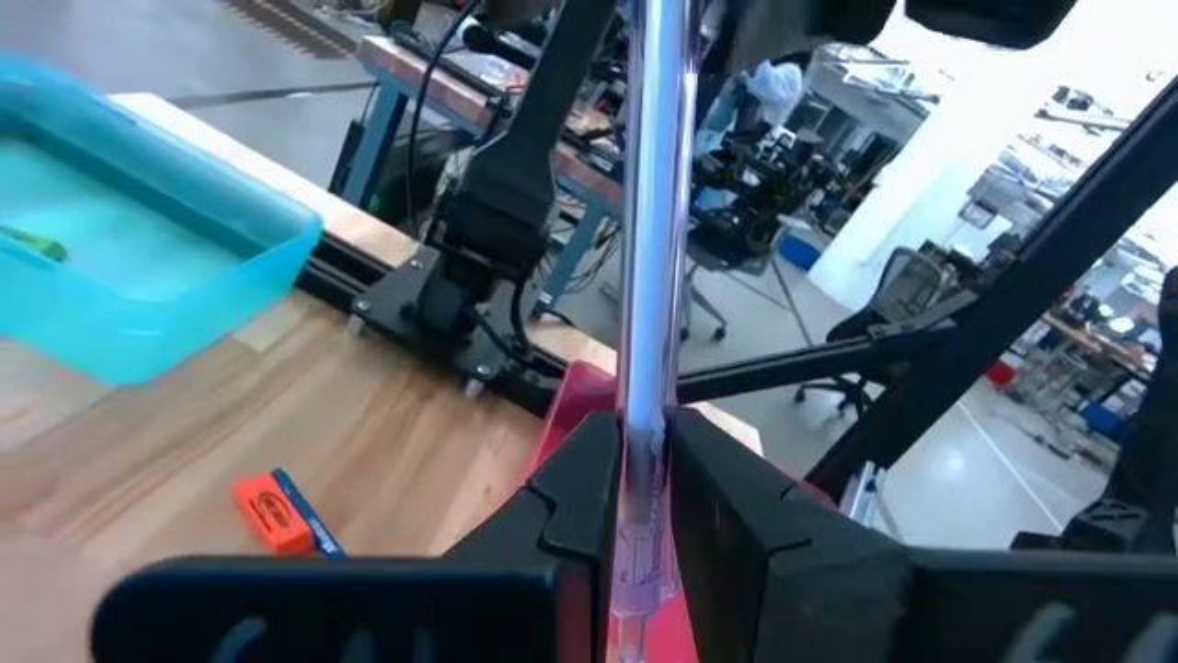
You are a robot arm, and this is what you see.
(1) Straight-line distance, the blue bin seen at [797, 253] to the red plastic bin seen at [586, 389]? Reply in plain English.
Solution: The vector from the blue bin seen at [797, 253] to the red plastic bin seen at [586, 389] has a length of 4.637 m.
